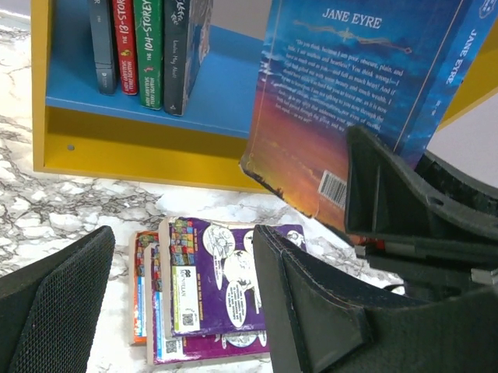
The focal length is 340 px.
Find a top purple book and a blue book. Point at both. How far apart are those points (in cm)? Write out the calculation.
Top purple book: pixel (213, 305), depth ~ 36.9 cm
Blue book: pixel (366, 60), depth ~ 23.0 cm
Gap across the image ~ 23.7 cm
Depth gap = 36.9 - 23.0 = 13.9 cm
Total distance = sqrt(gap across the image**2 + depth gap**2) = sqrt(23.7**2 + 13.9**2) = 27.5 cm
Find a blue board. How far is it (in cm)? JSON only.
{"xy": [219, 105], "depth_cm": 42.5}
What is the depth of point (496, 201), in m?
0.204
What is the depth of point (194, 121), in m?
0.393
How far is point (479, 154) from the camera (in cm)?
68.0
